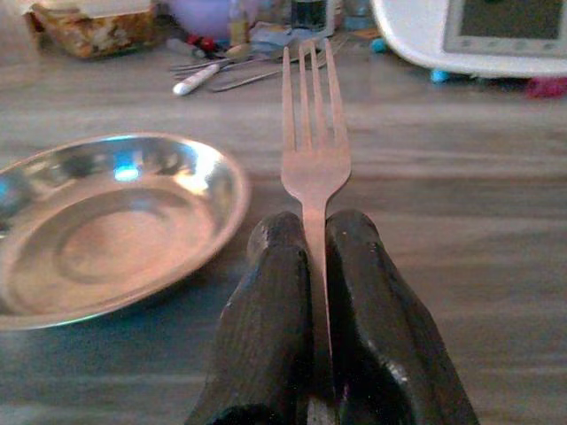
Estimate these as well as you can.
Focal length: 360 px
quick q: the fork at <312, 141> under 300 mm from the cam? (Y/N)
Y
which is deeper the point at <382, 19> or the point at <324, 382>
the point at <382, 19>
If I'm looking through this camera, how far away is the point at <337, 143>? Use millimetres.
125 mm
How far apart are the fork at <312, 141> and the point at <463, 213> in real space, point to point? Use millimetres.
119 mm
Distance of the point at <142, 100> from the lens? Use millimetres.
348 mm
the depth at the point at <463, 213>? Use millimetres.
201 mm
